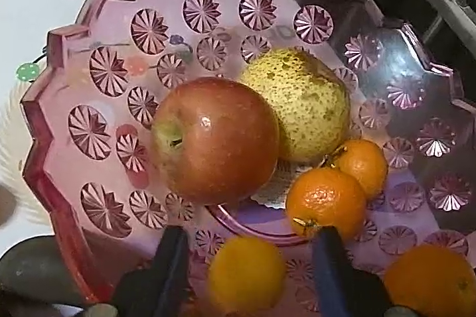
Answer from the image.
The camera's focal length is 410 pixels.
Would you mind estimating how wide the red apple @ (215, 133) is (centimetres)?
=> 6.3 centimetres
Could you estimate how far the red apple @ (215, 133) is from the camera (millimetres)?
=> 189 millimetres
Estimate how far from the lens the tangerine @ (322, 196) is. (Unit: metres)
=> 0.210 metres
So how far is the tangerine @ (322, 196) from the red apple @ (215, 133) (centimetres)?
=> 6.7 centimetres
